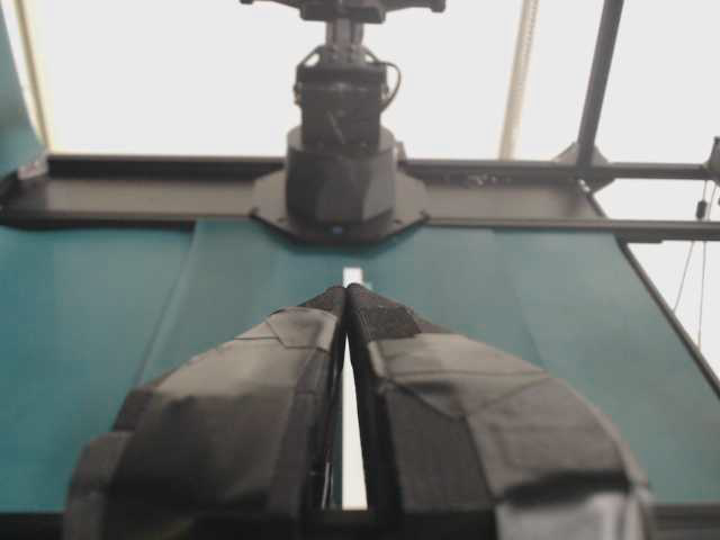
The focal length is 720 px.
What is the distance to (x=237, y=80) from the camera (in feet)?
4.400

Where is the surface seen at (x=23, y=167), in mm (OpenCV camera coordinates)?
(-372, -113, 821)

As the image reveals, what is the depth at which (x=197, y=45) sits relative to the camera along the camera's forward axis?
1.306 metres

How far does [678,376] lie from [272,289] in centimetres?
32.9

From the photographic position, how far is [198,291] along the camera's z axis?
0.617 meters

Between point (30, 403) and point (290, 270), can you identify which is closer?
point (30, 403)

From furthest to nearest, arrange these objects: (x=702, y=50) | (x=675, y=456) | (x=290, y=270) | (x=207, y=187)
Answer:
(x=702, y=50) → (x=207, y=187) → (x=290, y=270) → (x=675, y=456)

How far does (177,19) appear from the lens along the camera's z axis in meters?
1.281

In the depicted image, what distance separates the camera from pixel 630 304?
621 mm

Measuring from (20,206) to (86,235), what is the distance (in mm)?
115

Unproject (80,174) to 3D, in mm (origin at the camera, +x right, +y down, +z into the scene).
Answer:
(-324, -110, 869)

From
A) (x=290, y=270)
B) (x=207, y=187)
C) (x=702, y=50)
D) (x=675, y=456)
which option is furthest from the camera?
(x=702, y=50)

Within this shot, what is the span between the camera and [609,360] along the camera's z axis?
21.67 inches

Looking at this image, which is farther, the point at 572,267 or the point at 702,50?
the point at 702,50

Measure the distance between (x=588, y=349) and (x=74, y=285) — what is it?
444 millimetres

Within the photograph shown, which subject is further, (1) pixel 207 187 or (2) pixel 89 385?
(1) pixel 207 187

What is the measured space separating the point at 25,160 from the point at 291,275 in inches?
15.42

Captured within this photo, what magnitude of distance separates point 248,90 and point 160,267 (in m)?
0.761

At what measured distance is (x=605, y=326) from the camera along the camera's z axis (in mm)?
590

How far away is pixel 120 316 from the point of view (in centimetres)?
59.5

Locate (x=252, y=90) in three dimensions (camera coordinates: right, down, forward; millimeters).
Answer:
(-178, -330, 1352)

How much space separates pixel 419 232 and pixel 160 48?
80.6cm

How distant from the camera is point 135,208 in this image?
77.6cm
